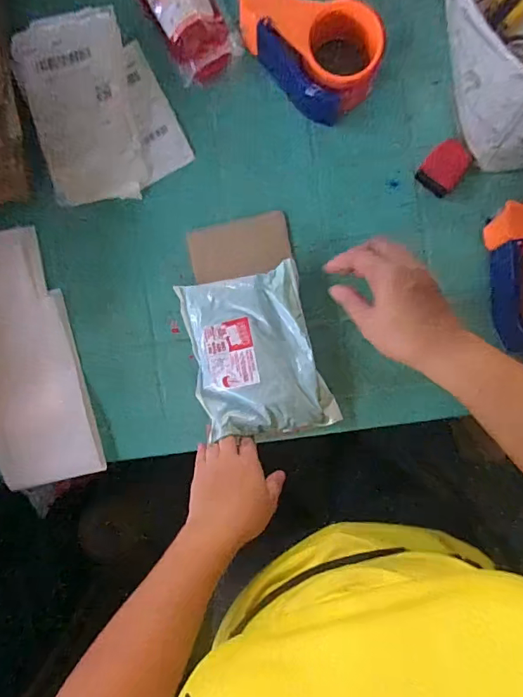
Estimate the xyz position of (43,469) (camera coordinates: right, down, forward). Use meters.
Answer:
(-0.258, 0.143, 0.540)

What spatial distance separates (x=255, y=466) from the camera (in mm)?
471

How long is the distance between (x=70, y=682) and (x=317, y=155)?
0.560 m

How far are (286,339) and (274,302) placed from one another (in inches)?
1.72

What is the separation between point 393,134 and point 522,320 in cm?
24.6

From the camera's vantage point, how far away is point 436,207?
1.783 ft

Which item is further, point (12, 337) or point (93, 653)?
point (12, 337)

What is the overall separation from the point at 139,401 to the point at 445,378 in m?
0.352

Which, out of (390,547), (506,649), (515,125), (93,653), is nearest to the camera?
(506,649)

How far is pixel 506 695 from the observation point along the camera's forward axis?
0.174 m

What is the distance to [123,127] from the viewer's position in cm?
56.8

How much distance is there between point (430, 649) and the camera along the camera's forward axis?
0.198 m

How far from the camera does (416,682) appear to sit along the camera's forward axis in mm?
187

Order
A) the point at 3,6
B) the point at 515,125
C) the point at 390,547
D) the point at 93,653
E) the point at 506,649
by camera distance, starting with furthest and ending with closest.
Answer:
the point at 3,6 → the point at 515,125 → the point at 390,547 → the point at 93,653 → the point at 506,649

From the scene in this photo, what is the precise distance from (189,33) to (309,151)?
18.0 centimetres

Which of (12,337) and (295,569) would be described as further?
(12,337)

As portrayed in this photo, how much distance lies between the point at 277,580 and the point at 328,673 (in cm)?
22.6

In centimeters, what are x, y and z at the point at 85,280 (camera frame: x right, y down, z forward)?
(-21.3, -7.9, 57.3)

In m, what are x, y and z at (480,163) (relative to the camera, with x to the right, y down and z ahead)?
(0.237, -0.198, 0.536)

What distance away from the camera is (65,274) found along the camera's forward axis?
57.3 cm

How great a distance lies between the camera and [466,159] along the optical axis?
540mm

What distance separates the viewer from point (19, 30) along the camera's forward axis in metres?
0.567

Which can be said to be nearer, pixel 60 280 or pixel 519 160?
pixel 519 160
